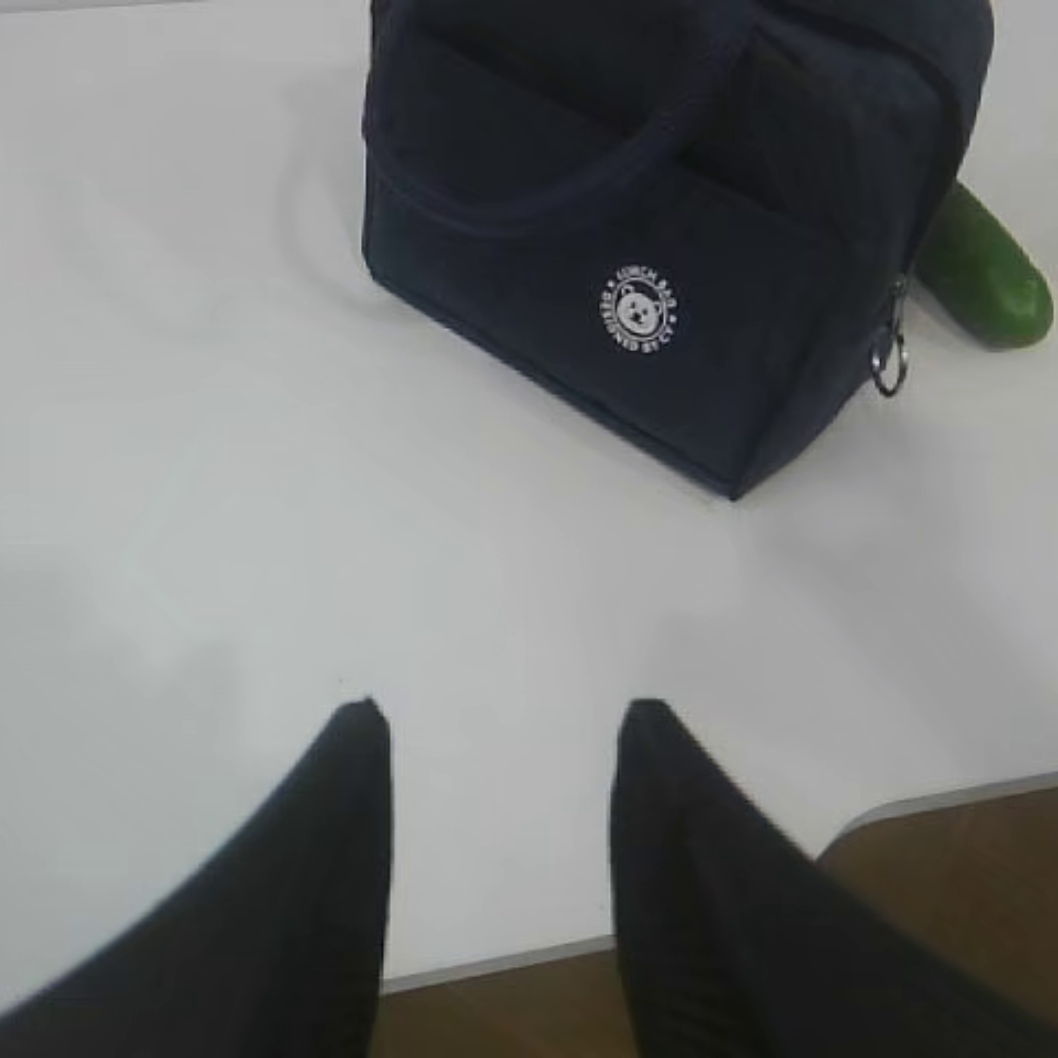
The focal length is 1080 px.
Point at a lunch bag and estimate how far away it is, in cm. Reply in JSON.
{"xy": [664, 203], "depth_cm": 37.4}
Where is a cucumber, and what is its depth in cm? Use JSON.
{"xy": [973, 263], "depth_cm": 50.2}
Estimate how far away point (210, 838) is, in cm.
35.4
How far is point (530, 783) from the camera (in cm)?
37.0
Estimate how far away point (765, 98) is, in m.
0.333
